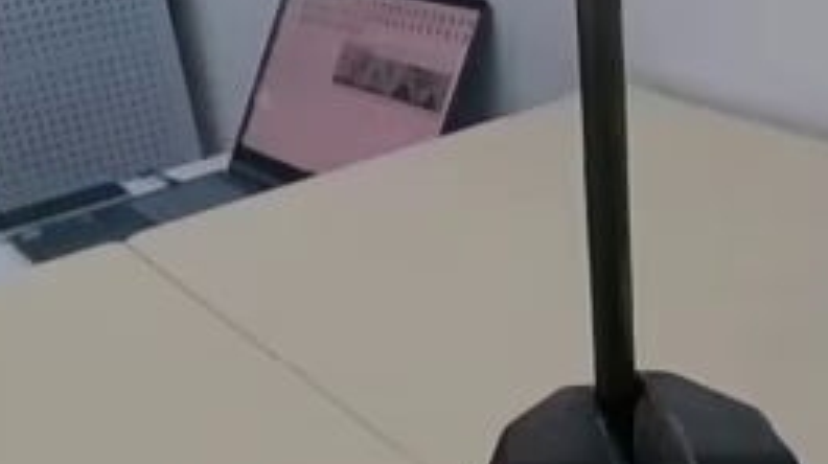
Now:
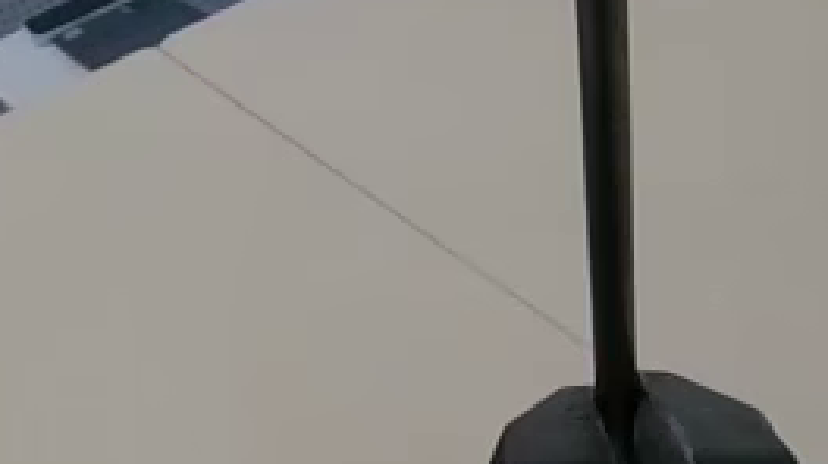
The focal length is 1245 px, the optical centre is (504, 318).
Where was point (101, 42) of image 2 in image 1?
[58, 242]
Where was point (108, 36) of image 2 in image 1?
[65, 238]
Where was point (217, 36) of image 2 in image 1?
[179, 235]
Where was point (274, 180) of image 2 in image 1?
[231, 373]
